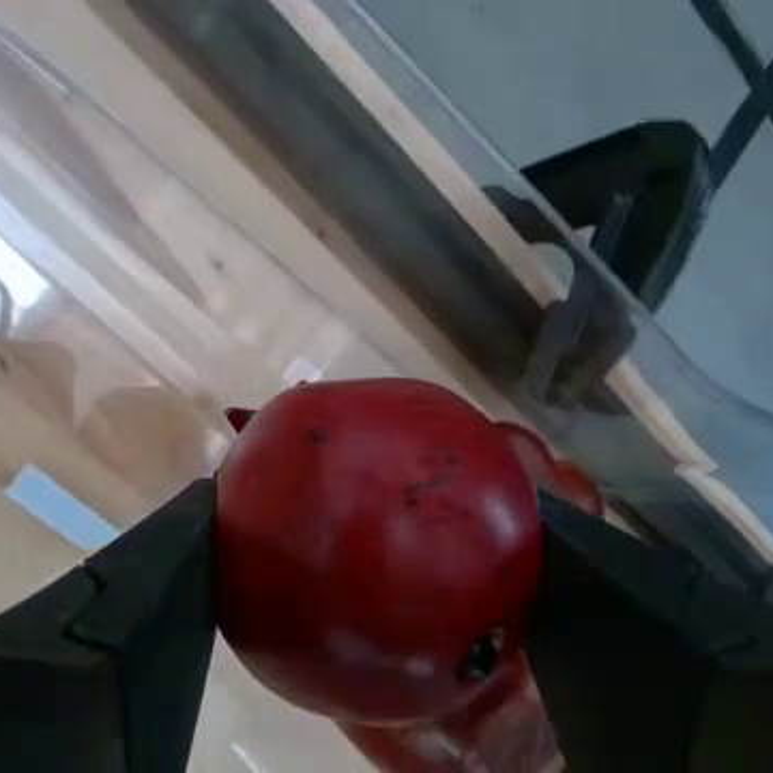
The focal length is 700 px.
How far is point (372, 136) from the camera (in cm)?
19.1
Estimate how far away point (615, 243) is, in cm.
20.7
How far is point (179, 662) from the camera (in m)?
0.08
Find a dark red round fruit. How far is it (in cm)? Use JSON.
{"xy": [374, 514], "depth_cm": 7.8}
